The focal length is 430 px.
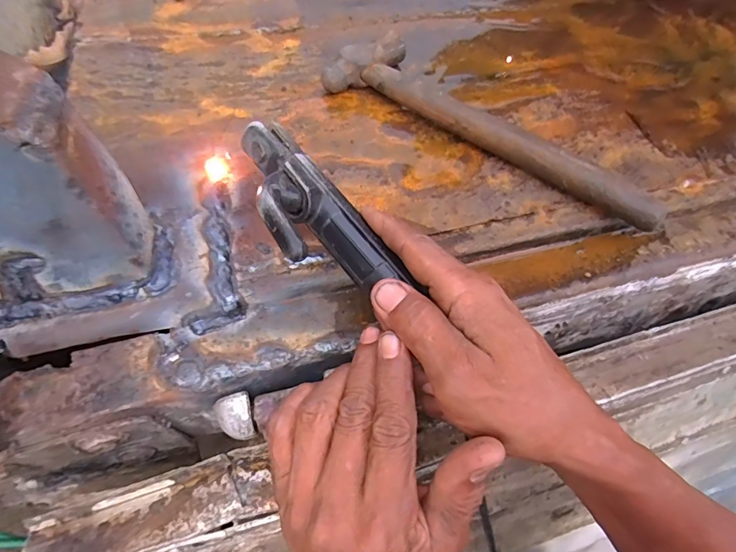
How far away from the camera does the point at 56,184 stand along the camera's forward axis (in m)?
0.199

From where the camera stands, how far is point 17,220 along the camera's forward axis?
210 millimetres

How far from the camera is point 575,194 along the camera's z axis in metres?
0.306

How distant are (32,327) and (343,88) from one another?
0.279 meters

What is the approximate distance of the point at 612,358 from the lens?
0.309 meters

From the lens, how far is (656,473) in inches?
8.02

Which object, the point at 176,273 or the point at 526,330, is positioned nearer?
the point at 526,330

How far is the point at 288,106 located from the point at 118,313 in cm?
21.8

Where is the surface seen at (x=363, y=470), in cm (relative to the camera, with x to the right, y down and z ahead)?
(-0.1, 8.9, 20.0)

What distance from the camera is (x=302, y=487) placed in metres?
0.202

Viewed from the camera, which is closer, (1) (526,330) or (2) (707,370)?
(1) (526,330)

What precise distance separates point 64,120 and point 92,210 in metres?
0.039

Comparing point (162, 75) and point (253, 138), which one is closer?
point (253, 138)

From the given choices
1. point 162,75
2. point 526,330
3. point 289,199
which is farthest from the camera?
point 162,75

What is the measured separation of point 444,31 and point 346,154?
21.8 centimetres

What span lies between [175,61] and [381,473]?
40.4 centimetres

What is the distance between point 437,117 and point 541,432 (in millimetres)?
254

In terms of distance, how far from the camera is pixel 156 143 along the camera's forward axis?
342 millimetres

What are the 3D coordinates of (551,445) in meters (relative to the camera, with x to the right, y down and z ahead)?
(0.084, 0.077, 0.188)

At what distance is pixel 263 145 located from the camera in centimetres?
27.8

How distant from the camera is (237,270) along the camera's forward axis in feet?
0.930

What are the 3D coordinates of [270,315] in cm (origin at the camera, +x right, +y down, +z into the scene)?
(-6.0, 2.5, 28.0)

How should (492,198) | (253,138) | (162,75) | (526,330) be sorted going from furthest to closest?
(162,75) > (492,198) > (253,138) > (526,330)
